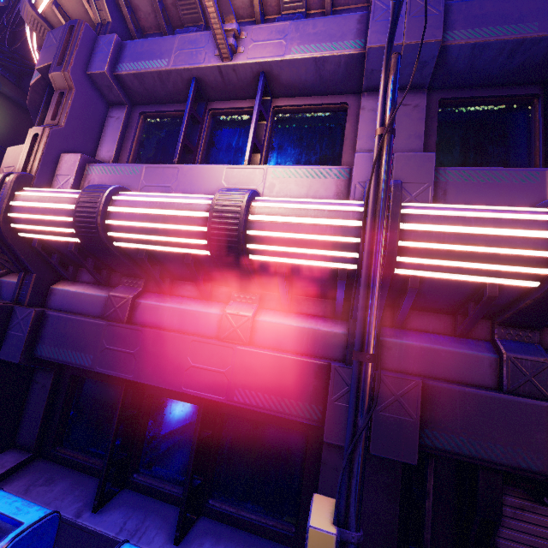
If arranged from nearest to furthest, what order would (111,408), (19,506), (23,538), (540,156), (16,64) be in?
1. (23,538)
2. (19,506)
3. (540,156)
4. (111,408)
5. (16,64)

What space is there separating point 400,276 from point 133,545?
11.7ft

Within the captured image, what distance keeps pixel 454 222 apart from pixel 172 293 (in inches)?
143

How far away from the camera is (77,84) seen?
177 inches

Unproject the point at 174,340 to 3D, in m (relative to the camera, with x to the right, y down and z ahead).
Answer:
(-1.26, 0.84, 3.45)

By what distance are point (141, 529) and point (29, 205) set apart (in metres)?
4.35

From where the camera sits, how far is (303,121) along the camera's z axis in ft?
14.7

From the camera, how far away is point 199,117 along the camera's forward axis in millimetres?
4598

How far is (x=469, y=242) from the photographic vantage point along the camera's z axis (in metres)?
2.42

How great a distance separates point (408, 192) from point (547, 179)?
140cm

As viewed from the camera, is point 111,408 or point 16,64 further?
point 16,64

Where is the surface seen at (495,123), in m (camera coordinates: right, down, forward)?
(3.06, -2.08, 3.79)

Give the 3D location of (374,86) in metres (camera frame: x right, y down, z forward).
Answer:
(1.44, -2.67, 3.91)

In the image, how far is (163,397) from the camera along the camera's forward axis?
4082mm

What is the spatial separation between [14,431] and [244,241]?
4.69 metres

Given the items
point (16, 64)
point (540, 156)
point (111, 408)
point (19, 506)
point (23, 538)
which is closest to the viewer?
point (23, 538)

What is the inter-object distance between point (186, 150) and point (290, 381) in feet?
12.8

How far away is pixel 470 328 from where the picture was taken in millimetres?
2941

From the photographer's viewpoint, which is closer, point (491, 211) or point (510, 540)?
point (491, 211)

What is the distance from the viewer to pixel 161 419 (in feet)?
13.2

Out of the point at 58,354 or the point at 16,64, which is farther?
the point at 16,64

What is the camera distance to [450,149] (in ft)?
12.7

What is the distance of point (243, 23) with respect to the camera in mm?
4836
